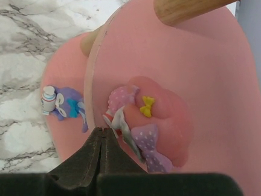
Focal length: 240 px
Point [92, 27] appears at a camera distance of 364 mm.
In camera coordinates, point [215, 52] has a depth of 222 mm.
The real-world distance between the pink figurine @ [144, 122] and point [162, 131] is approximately 12 mm.
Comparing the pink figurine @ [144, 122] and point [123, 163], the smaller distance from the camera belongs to point [123, 163].
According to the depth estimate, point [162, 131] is 150 mm from the camera.
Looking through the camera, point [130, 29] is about 173 mm away.
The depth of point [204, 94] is 215 mm.
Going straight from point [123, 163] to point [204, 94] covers 145 mm.
